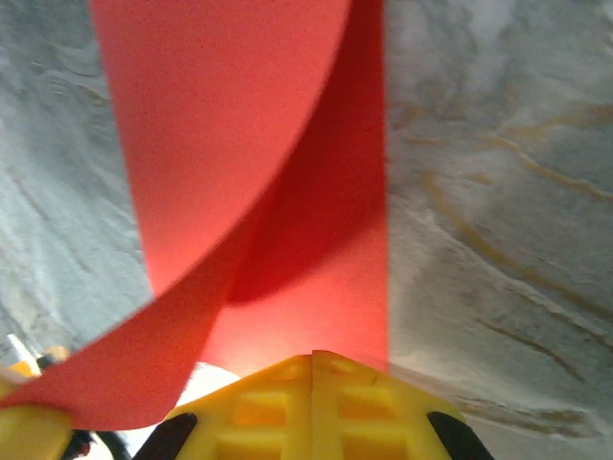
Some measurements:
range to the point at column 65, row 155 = 18.4 centimetres
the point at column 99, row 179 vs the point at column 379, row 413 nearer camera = the point at column 379, row 413
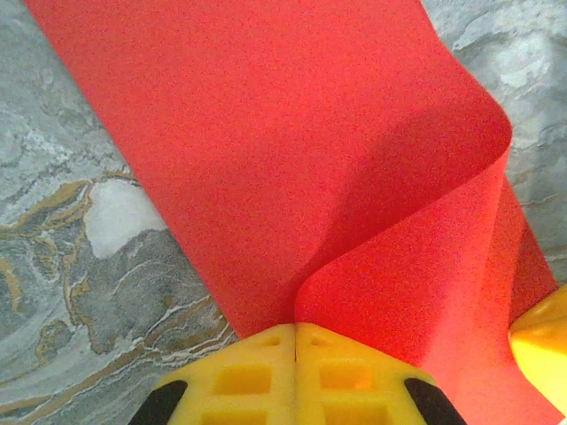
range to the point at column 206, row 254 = 9.0 centimetres
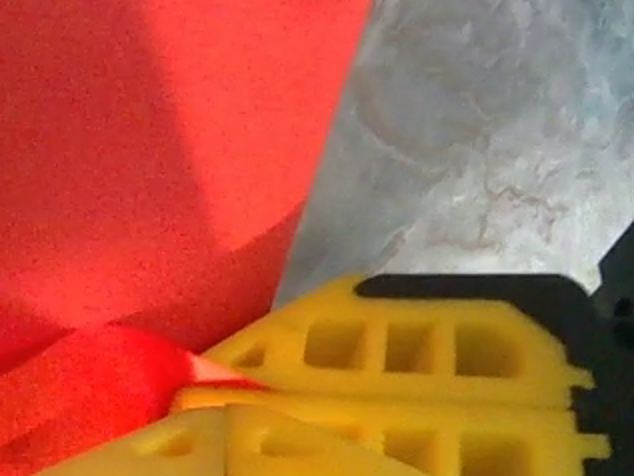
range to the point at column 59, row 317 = 11.3 centimetres
